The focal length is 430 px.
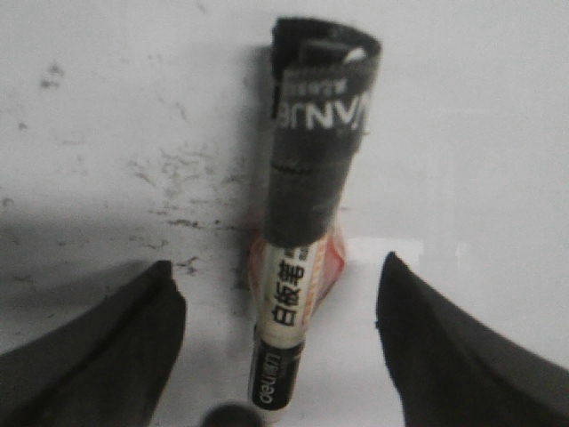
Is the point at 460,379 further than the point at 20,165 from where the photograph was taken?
No

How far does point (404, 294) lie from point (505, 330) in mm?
87

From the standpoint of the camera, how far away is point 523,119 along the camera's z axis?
122 millimetres

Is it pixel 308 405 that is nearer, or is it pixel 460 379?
pixel 460 379

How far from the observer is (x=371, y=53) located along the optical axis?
87mm

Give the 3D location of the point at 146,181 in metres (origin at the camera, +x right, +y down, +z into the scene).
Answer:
(-0.039, -0.004, 0.124)

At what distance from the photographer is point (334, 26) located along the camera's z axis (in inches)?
3.63

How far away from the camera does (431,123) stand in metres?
0.121

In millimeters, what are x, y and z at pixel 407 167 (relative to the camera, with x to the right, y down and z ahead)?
(36, -8, 128)

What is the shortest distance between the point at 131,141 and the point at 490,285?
0.420 feet

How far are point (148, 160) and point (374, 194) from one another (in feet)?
0.217

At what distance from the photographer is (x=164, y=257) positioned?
138 millimetres

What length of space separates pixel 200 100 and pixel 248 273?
0.181 feet

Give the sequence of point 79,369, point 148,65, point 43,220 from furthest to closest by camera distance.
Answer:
1. point 43,220
2. point 148,65
3. point 79,369

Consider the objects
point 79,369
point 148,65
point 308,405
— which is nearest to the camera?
point 79,369

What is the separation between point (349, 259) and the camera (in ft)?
0.473

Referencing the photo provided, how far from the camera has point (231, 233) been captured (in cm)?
13.5

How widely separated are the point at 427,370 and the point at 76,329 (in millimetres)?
70

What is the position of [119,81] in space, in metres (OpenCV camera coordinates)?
(-0.041, -0.028, 0.108)

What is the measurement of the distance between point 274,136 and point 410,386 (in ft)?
0.213

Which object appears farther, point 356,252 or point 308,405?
point 308,405

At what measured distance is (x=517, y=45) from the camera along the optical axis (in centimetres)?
11.0

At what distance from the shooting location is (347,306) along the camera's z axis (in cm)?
15.5
